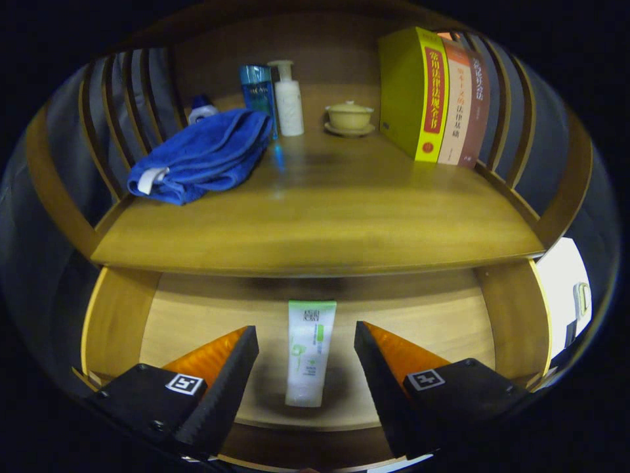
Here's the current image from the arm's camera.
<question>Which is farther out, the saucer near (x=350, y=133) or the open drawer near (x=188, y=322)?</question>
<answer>The saucer.</answer>
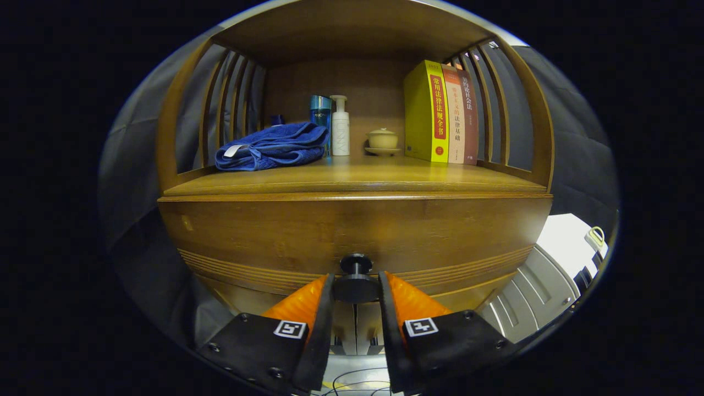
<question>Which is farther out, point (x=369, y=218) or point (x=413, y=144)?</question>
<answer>Point (x=413, y=144).</answer>
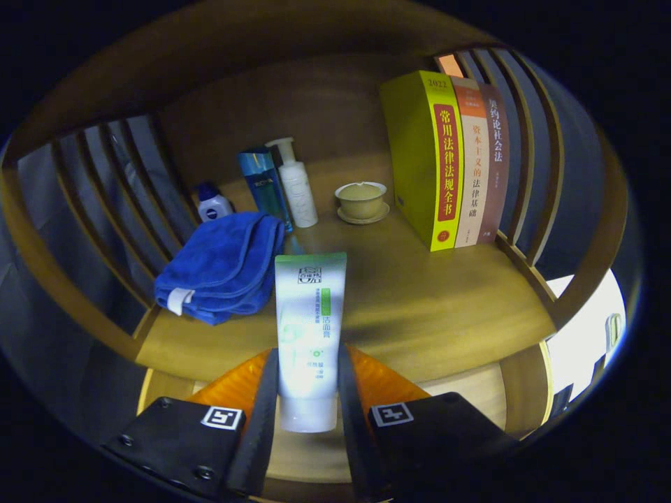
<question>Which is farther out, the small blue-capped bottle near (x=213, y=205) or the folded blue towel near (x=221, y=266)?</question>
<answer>The small blue-capped bottle.</answer>
